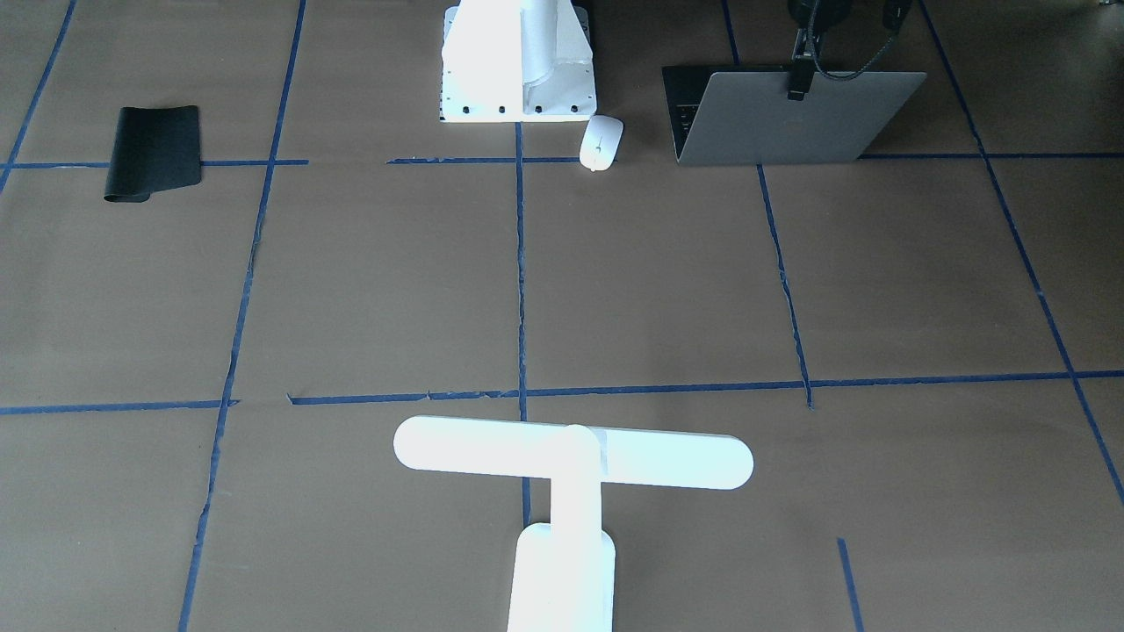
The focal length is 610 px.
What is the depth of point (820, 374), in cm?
87.1
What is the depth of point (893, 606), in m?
0.747
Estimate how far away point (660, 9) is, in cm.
115.0
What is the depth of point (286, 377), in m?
0.829
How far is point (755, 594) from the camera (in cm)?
74.6
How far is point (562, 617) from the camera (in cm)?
41.4
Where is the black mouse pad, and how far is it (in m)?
(154, 148), 0.978 m
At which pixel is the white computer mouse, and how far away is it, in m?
(601, 140), 0.992 m
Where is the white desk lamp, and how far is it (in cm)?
(563, 572), 42.3 cm
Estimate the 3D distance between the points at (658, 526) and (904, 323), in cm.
48.6
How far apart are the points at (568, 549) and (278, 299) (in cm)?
64.1
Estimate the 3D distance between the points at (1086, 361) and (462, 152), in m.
1.003
